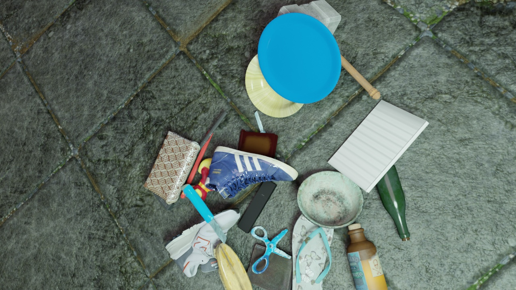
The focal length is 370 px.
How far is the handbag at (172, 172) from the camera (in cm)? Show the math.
Edges: (185, 138), (159, 196)
True size across the view ≈ 18.0 cm
Apparent size = √((185 - 159)² + (196 - 138)²) = 64 px
Distance = focal length × true size / apparent size = 370 × 18.0 / 64 = 104.1 cm
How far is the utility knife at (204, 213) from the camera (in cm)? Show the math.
Edges: (184, 185), (226, 239)
True size across the view ≈ 17.5 cm
Apparent size = √((226 - 184)² + (239 - 185)²) = 68 px
Distance = focal length × true size / apparent size = 370 × 17.5 / 68 = 95.2 cm
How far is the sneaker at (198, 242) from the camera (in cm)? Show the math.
Edges: (165, 248), (239, 211)
True size across the view ≈ 21.7 cm
Apparent size = √((239 - 165)² + (248 - 211)²) = 83 px
Distance = focal length × true size / apparent size = 370 × 21.7 / 83 = 96.7 cm
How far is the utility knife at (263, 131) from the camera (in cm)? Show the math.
Edges: (254, 113), (275, 151)
True size across the view ≈ 12.0 cm
Apparent size = √((275 - 254)² + (151 - 113)²) = 43 px
Distance = focal length × true size / apparent size = 370 × 12.0 / 43 = 103.3 cm
